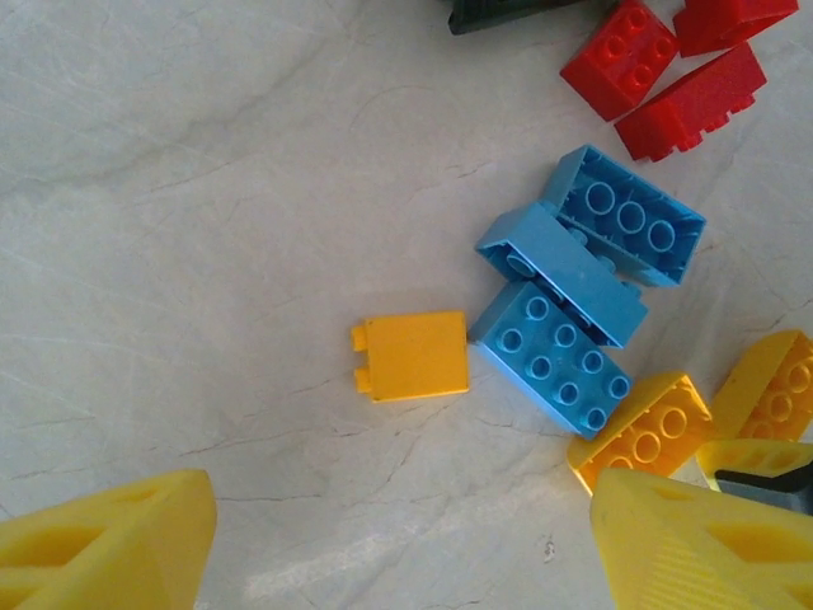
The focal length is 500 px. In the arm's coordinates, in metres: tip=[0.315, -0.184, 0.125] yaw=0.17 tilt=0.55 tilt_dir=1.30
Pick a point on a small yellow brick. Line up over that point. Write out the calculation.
Small yellow brick: at (409, 357)
Spot straight below the gripper: (333, 406)
Gap right in the image ≈ 0.027 m
Gap up in the image ≈ 0.020 m
Image right, in the arm's axes = (cos(yaw), sin(yaw)) = (cos(0.17), sin(0.17)) = (0.986, 0.169)
Image up, in the arm's axes = (-sin(yaw), cos(yaw)) = (-0.169, 0.986)
Move = gap right × image right + gap up × image up = 0.027 × (0.986, 0.169) + 0.020 × (-0.169, 0.986) = (0.023, 0.024) m
Goal = tip + move = (0.315, -0.184) + (0.023, 0.024) = (0.338, -0.160) m
Length of the move = √(0.023² + 0.024²) = 0.033 m
Lined up already (within 0.02 m)? 0.033 ≥ 0.02, so no
